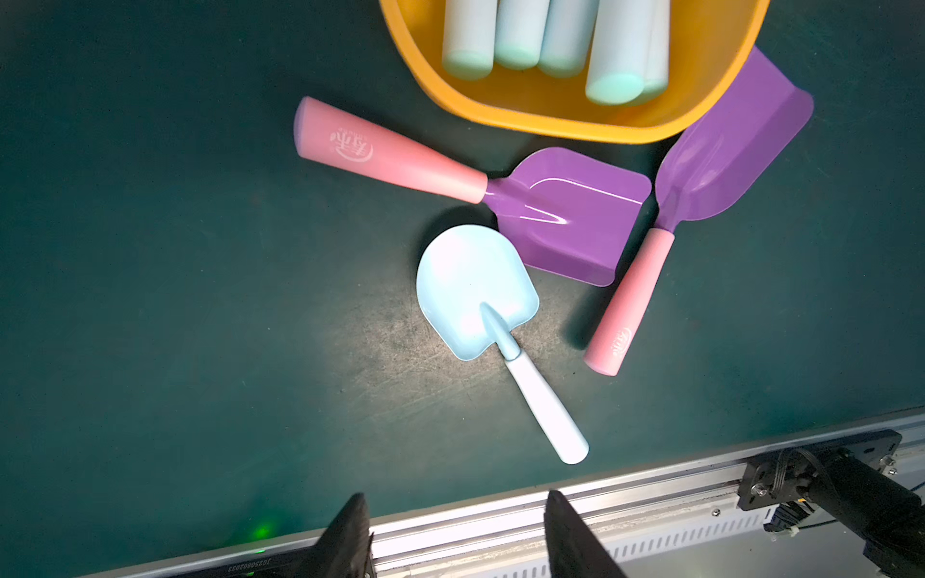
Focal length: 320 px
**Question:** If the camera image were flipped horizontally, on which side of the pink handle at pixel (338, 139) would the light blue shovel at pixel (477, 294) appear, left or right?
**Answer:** left

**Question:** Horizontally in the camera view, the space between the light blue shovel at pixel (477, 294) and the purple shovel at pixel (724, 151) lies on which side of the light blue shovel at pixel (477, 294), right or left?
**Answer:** right

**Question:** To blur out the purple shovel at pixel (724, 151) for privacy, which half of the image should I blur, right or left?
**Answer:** right

